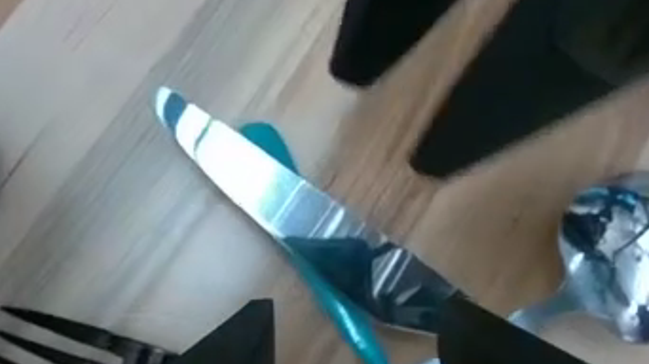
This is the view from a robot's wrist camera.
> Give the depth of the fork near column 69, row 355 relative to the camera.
About 15.6 centimeters.
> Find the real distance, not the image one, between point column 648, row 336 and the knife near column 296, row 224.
About 9.8 centimeters.
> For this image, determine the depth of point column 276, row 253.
About 16.7 centimeters.
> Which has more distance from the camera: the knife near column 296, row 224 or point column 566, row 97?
The knife near column 296, row 224.
